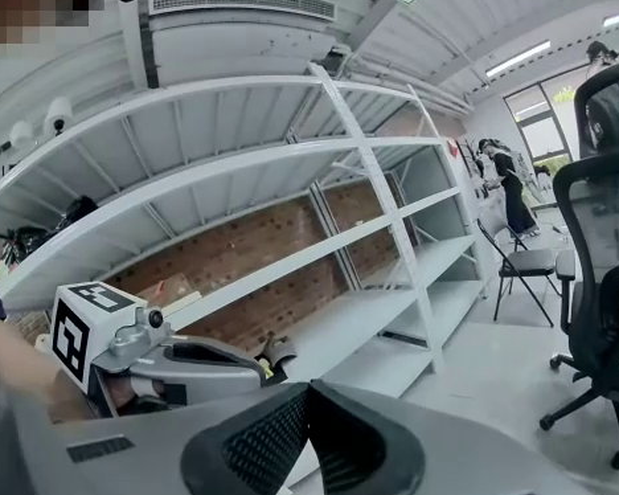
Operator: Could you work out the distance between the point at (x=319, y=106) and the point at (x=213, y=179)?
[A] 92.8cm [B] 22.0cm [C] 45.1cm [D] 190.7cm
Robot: A
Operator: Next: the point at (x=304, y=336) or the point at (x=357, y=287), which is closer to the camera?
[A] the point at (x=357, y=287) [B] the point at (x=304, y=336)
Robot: B
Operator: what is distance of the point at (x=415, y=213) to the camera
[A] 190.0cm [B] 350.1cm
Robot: A
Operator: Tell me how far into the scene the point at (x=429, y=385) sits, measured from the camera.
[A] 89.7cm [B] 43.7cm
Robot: A
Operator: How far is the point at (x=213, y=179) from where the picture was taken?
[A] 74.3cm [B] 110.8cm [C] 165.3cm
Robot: A
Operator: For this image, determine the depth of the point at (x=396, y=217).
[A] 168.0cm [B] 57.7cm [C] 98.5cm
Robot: C
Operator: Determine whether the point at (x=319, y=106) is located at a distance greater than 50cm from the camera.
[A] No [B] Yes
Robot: B
